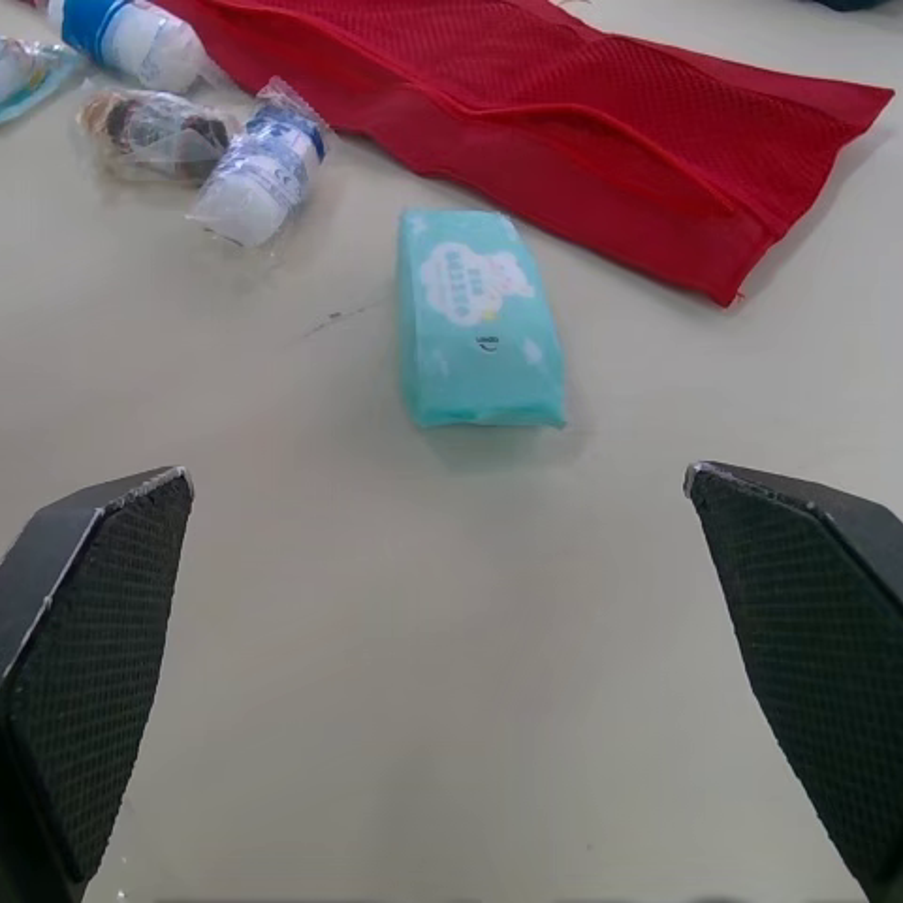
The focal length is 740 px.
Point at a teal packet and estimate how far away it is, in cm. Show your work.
Position in the image: (480, 348)
Endpoints: (401, 318), (552, 318)
Size in pixels = 552 - 401 = 151 px
Real size ≈ 4.4 cm
Distance = focal length * real size / size in pixels = 740 * 4.4 / 151 = 21.6 cm
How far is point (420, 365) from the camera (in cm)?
20.9
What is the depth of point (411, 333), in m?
0.219
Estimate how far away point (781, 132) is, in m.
0.316
